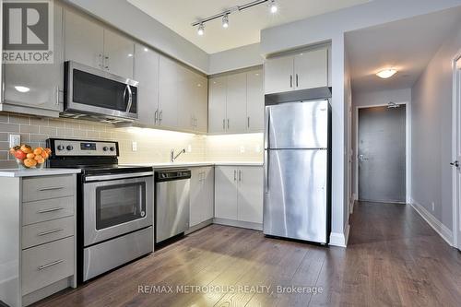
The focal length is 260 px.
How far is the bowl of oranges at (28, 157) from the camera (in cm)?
192.0
